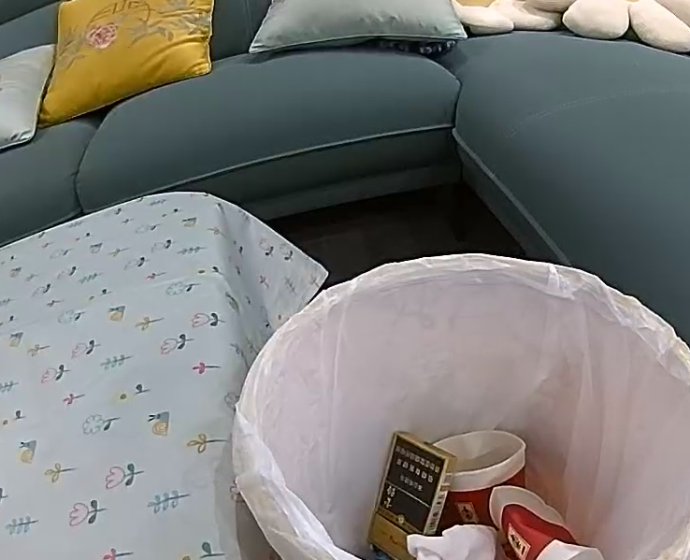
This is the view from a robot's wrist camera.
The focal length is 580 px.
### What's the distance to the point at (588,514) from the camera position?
roughly 36.8 cm

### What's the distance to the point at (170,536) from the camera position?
roughly 25.6 cm

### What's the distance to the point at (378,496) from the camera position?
roughly 42.4 cm

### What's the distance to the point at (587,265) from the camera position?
roughly 61.5 cm

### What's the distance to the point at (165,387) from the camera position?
roughly 34.8 cm

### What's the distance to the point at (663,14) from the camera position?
roughly 114.2 cm

